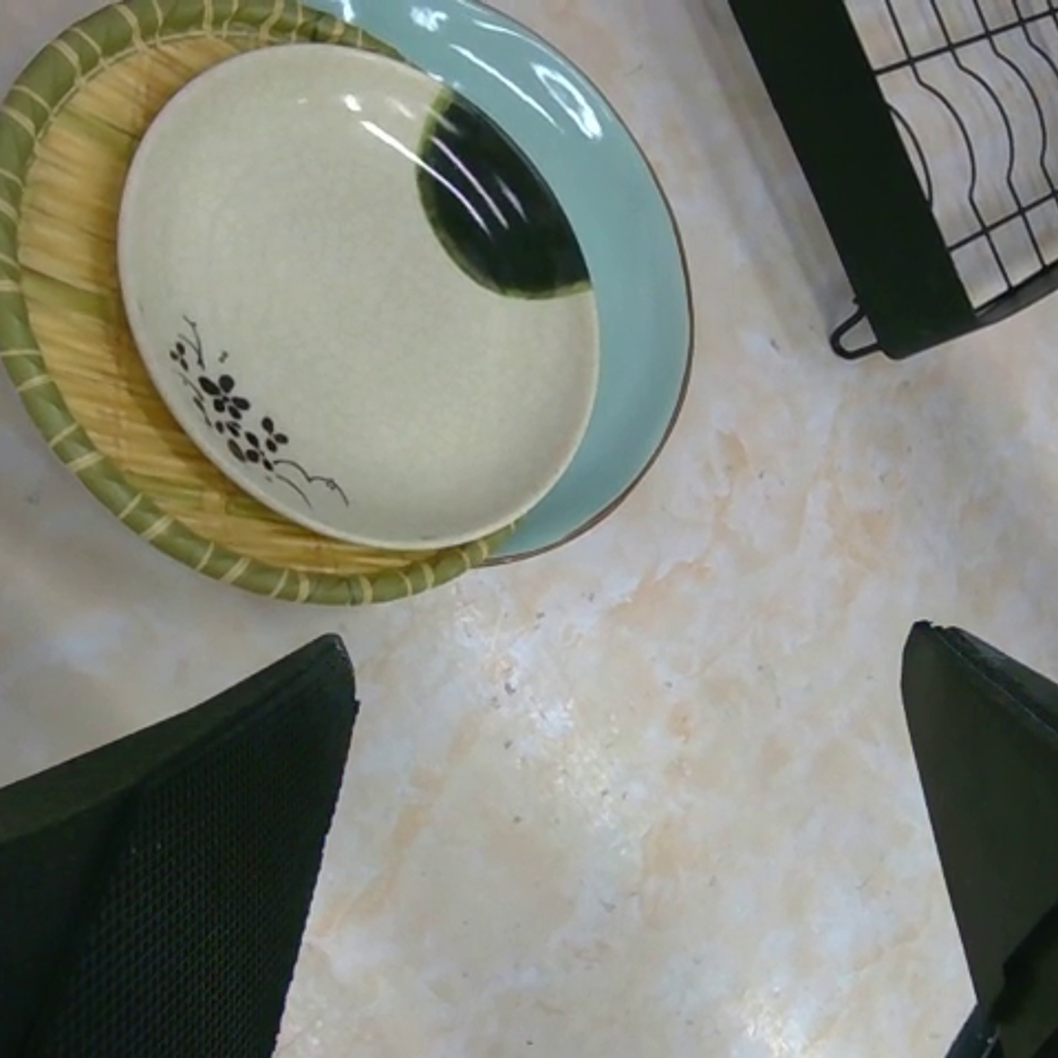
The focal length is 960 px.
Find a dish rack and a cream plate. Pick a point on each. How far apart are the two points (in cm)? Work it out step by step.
Dish rack: pixel (1006, 122), depth ≈ 50.2 cm
Cream plate: pixel (355, 285), depth ≈ 29.2 cm
Difference in the image plane ≈ 31.5 cm
Depth difference = 50.2 - 29.2 = 21.0 cm
Straight-line distance = sqrt(difference in the image plane^2 + depth difference^2) = sqrt(31.5^2 + 21.0^2) = 37.9 cm
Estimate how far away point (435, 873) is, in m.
0.311
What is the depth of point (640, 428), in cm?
35.1
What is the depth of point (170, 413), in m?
0.248
